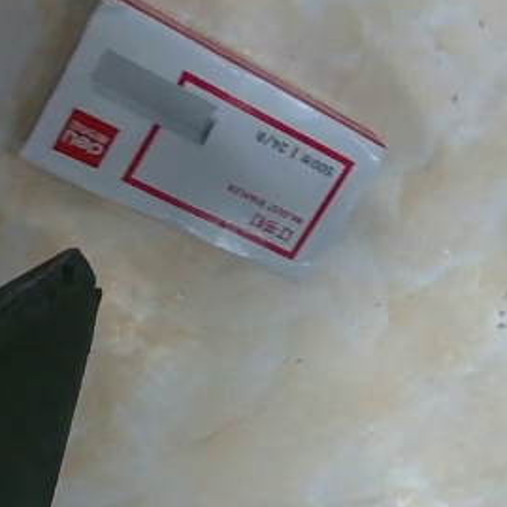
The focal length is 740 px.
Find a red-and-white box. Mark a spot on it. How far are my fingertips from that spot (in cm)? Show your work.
Where the fingertips would meet: at (312, 271), depth ≈ 14.9 cm
Red-and-white box: at (157, 119), depth ≈ 16.2 cm
Ahead = object depth - fingertip depth = 16.2 - 14.9 = 1.3 cm
Right of the fingertips ≈ -3.4 cm
Down from the fingertips ≈ -3.2 cm
Total distance = sqrt(ahead^2 + right^2 + down^2) = sqrt(1.3^2 + (-3.4)^2 + (-3.2)^2) = 4.8 cm
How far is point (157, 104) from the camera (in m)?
0.161
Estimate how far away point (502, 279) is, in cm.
20.0
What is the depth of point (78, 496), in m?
0.193
